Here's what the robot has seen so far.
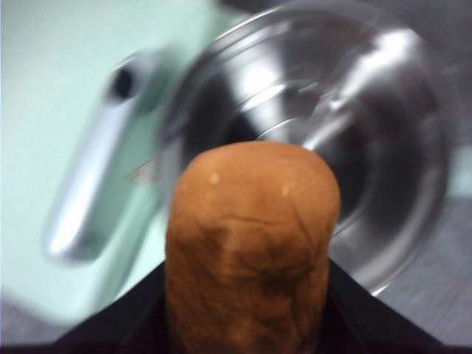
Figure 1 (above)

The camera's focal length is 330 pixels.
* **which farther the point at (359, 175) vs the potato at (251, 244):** the point at (359, 175)
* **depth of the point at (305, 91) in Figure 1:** 235 millimeters
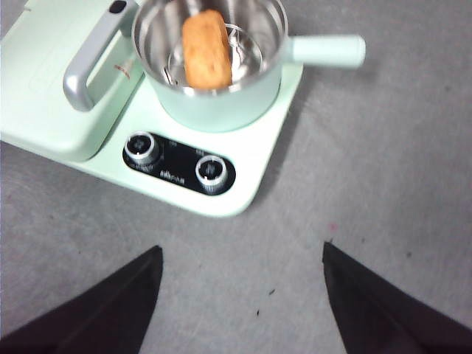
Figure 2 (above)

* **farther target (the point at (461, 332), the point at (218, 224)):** the point at (218, 224)
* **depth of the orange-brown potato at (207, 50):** 328 millimeters
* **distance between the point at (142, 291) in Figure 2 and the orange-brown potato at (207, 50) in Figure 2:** 276 millimeters
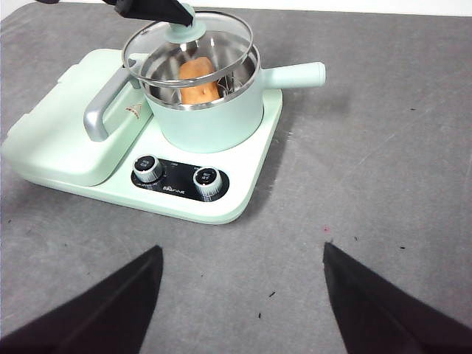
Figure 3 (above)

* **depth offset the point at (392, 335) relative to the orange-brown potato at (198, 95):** -335 millimeters
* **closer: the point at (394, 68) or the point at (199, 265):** the point at (199, 265)
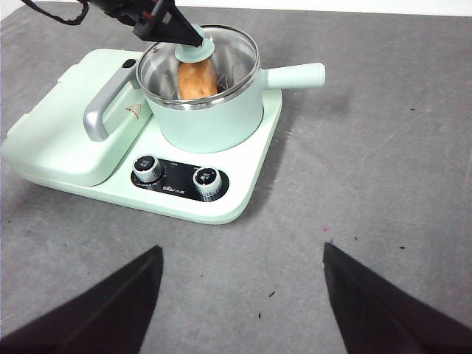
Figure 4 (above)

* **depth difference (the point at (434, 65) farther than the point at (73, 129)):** 128 millimeters
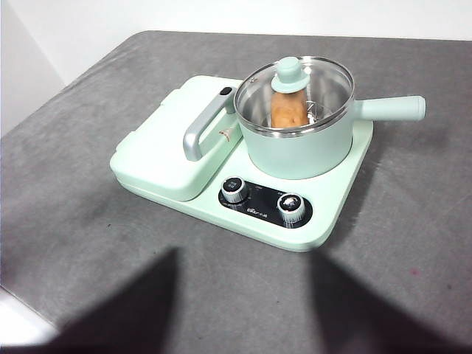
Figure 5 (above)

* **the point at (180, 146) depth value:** 504 millimeters
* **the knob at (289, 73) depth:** 407 millimeters
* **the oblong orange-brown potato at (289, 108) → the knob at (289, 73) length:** 45 millimeters
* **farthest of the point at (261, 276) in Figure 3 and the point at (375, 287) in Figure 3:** the point at (261, 276) in Figure 3
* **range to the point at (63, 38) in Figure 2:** 403 millimeters
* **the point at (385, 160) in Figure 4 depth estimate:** 477 millimeters
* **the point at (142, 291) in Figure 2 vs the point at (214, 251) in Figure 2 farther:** the point at (214, 251) in Figure 2
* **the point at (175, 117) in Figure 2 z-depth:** 389 millimeters
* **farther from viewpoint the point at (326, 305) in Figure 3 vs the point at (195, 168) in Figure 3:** the point at (195, 168) in Figure 3
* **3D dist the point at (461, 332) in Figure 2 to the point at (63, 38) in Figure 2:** 468 millimeters
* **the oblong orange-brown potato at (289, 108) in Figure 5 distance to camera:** 429 millimeters
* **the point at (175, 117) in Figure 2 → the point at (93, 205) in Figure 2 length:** 156 millimeters
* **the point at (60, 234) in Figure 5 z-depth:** 563 millimeters
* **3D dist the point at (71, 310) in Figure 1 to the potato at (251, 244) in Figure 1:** 225 millimeters
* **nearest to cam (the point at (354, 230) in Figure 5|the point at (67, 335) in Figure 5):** the point at (67, 335) in Figure 5
